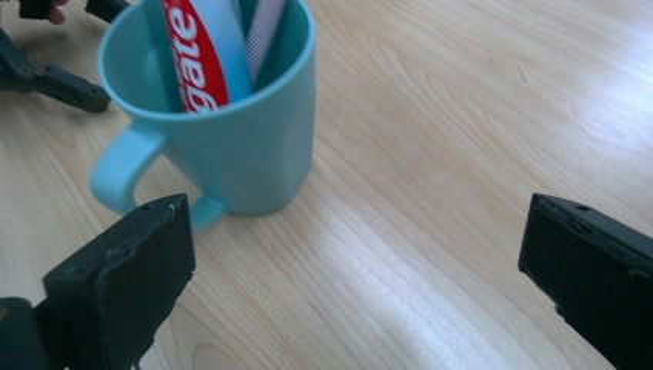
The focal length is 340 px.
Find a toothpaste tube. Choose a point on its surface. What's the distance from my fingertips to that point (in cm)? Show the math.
Where the fingertips would meet: pixel (352, 210), depth ≈ 11.2 cm
Toothpaste tube: pixel (202, 20), depth ≈ 12.7 cm
Forward = object depth − fingertip depth = 12.7 − 11.2 = 1.5 cm
Right of the fingertips ≈ -5.6 cm
Down from the fingertips ≈ -7.1 cm
Total distance = √(forward² + right² + down²) = √(1.5² + (-5.6)² + (-7.1)²) = 9.2 cm
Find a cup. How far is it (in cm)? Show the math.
Location: (239, 148)
Opposite edges: (127, 114), (314, 114)
Size in the image = 314 − 127 = 187 px
Actual size ≈ 8.1 cm
Depth = focal length × actual size ÷ size in the image = 340 × 8.1 ÷ 187 = 14.7 cm
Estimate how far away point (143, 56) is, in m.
0.155
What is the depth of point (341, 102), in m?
0.247
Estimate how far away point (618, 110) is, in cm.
23.6
